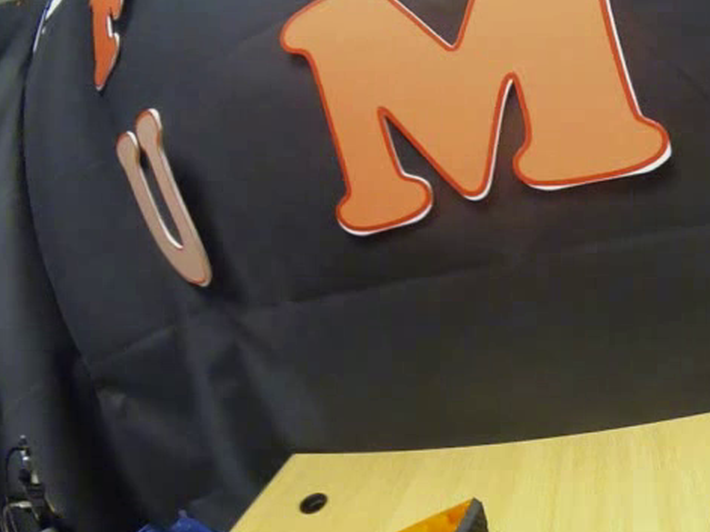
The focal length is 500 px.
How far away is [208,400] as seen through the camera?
0.898 m

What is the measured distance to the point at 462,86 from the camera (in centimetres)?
42.6

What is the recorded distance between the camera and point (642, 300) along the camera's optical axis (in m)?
0.426

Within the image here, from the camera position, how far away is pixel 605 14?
13.18 inches

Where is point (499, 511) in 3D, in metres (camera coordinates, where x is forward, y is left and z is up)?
(0.476, -0.140, -0.321)

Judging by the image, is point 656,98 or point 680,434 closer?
point 656,98

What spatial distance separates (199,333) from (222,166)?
0.342 metres

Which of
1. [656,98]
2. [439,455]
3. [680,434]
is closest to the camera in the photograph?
[656,98]

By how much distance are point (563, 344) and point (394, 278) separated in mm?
211

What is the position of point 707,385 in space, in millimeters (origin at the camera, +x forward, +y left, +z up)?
(429, -395, -160)

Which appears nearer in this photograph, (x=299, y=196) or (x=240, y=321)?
(x=299, y=196)

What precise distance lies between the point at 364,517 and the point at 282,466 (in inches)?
13.99

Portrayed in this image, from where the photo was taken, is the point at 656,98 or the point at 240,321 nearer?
the point at 656,98

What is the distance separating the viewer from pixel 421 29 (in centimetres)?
42.6

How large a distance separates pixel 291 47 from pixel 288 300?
0.355 m

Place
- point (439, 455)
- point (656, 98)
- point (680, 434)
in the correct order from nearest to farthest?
point (656, 98) < point (680, 434) < point (439, 455)

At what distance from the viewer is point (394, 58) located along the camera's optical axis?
1.477ft

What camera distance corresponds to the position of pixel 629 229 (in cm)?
40.2

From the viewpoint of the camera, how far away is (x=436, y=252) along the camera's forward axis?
0.513 m

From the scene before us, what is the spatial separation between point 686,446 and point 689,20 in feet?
1.728

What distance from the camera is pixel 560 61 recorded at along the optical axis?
371mm

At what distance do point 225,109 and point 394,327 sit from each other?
38.6cm

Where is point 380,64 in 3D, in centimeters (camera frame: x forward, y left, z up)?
(45.9, -0.6, 22.8)
